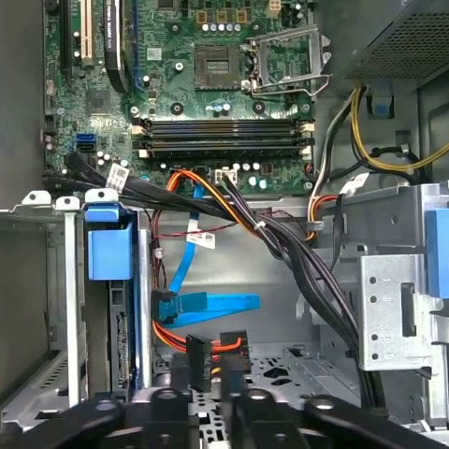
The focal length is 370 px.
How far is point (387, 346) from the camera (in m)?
0.195
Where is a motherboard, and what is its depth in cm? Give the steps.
Pixel: (152, 94)
Edge pixels: (45, 97), (311, 97)
Apparent span = 311 − 45 = 266 px
Physical span ≈ 24.4 cm
Distance = focal length × physical span / apparent span = 370 × 24.4 / 266 = 33.9 cm
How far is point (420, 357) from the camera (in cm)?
19.5
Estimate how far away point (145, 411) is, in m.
0.108
